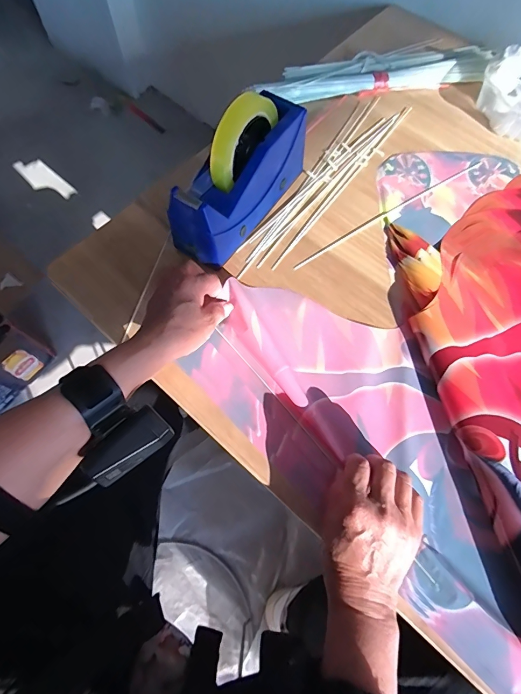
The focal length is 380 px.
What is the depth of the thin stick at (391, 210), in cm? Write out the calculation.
Endpoints: (295, 266), (480, 161)
Physical span ≈ 28.7 cm
Apparent span = √((480 − 295)² + (266 − 161)²) = 213 px
Depth = focal length × physical span ÷ apparent span = 380 × 28.7 ÷ 213 = 51.2 cm
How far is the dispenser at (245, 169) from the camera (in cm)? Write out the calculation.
Endpoints: (292, 102), (189, 256)
Physical span ≈ 21.9 cm
Apparent span = √((292 − 189)² + (256 − 102)²) = 185 px
Depth = focal length × physical span ÷ apparent span = 380 × 21.9 ÷ 185 = 45.0 cm
